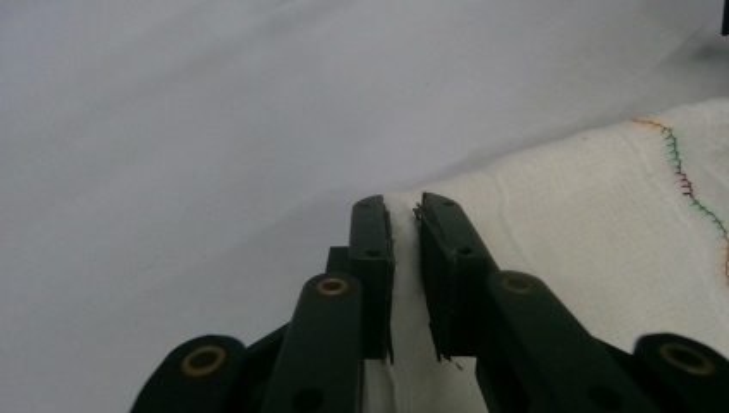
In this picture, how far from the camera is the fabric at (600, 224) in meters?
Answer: 0.103 m
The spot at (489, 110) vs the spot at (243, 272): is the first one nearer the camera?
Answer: No
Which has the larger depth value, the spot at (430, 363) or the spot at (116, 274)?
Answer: The spot at (116, 274)
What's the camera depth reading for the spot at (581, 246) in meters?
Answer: 0.100 m
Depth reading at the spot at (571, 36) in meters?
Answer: 0.163 m
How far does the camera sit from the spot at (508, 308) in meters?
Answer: 0.061 m
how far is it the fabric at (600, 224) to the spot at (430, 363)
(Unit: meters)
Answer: 0.062 m
